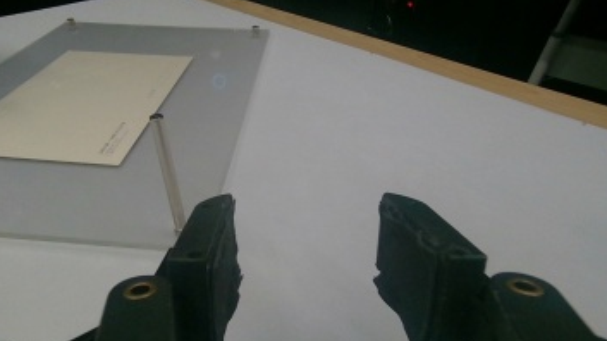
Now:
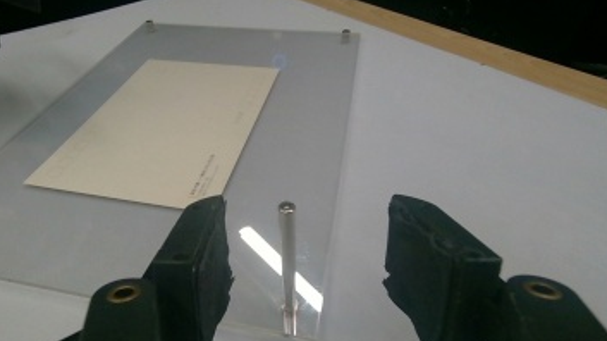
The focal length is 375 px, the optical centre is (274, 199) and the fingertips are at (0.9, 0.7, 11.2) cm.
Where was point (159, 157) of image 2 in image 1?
[71, 125]
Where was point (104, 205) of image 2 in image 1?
[14, 165]
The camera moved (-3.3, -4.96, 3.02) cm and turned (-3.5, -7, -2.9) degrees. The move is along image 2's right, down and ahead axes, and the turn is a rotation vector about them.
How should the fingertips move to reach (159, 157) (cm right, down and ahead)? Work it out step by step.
Match in image 1: (71, 125)
Lens distortion: small
Corrected for the turn = (71, 125) rotated by (3.5, 7, 2.9) degrees = (129, 97)
Shift in y = 97 − 157 = -60 px
Pixels from centre = 97 − 199 = -102 px
Depth = (focal length × move down − pixels from centre × move ahead) / shift = (375 × (-4.96) − (-102) × 3.02) / (-60) = (-1860 − (-308.04)) / (-60) = -1551.96 / (-60) = 25.9 cm
Right of the camera = (x − centre x) × depth / focal length = (159 − 274) × 25.9 / 375 = -7.9 cm
Down from the camera = (y − centre y) × depth / focal length = (157 − 199) × 25.9 / 375 = -2.9 cm
Offset = (right, down, depth) − fingertips = (-7.9, -2.9, 25.9) − (0.9, 0.7, 11.2) = (-8.8, -3.6, 14.7) cm
Would the fingertips close on that exact spot? no
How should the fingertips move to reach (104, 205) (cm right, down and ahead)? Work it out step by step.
Match in image 1: (14, 165)
Lens distortion: small
Corrected for the turn = (14, 165) rotated by (3.5, 7, 2.9) degrees = (77, 134)
Shift in y = 134 − 205 = -71 px
Pixels from centre = 134 − 199 = -65 px
Depth = (focal length × move down − pixels from centre × move ahead) / shift = (375 × (-4.96) − (-65) × 3.02) / (-71) = (-1860 − (-196.3)) / (-71) = -1663.7 / (-71) = 23.4 cm
Right of the camera = (x − centre x) × depth / focal length = (104 − 274) × 23.4 / 375 = -10.6 cm
Down from the camera = (y − centre y) × depth / focal length = (205 − 199) × 23.4 / 375 = 0.4 cm
Offset = (right, down, depth) − fingertips = (-10.6, 0.4, 23.4) − (0.9, 0.7, 11.2) = (-11.5, -0.3, 12.2) cm
Would the fingertips close on that exact spot? no
